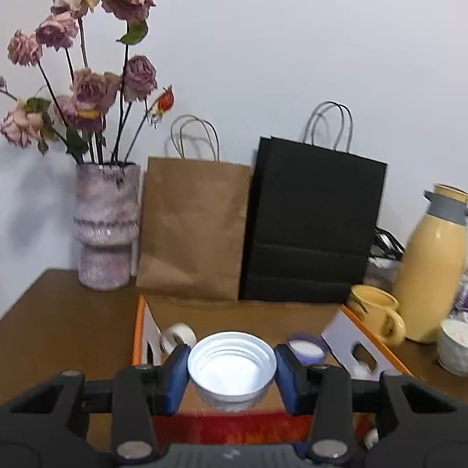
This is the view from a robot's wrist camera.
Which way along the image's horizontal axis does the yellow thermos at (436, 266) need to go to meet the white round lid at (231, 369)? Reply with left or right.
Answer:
left
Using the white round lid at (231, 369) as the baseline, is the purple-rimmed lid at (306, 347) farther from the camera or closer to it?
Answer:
farther
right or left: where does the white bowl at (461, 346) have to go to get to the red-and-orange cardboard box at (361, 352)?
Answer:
left
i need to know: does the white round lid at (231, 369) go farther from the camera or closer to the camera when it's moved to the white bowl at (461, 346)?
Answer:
farther
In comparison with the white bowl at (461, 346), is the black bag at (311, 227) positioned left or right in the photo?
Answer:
left
